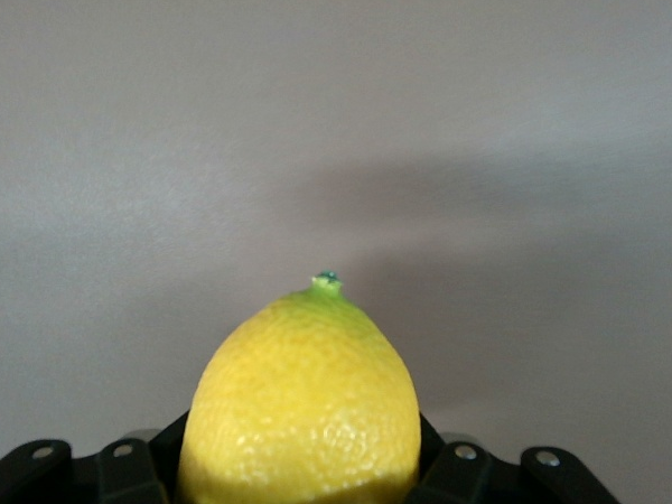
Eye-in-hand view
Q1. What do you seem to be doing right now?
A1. Gripping a lemon

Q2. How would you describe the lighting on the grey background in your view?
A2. Dim, with soft shadows

Q3. How far into the scene is the spot at pixel 384,94, counting from the camera? I need it in inches.
A3. 8.3 in

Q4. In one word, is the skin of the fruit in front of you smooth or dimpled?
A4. Dimpled

Q5. How far away does the oval yellow lemon near 302,408 sit from the point where this was shot? I need it in inches.
A5. 3.8 in

